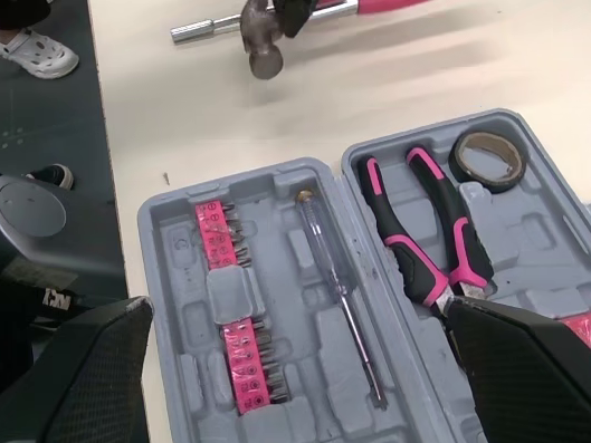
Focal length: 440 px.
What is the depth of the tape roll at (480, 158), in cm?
25.6
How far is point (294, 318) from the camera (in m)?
0.24
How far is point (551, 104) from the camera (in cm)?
29.6
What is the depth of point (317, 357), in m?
0.23
